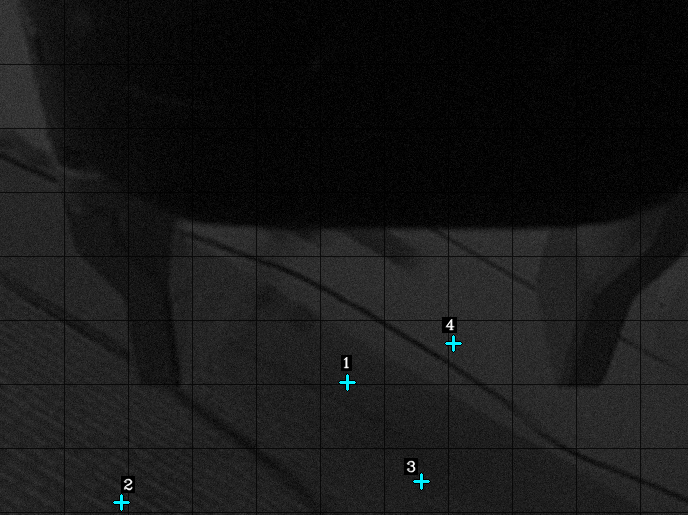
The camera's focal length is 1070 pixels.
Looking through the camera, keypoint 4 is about 131.4 centimetres away.
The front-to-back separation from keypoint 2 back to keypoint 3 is 19.8 centimetres.
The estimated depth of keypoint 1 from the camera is 76.2 centimetres.
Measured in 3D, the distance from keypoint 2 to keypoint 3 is 25.0 centimetres.
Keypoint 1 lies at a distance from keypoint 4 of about 56.8 centimetres.
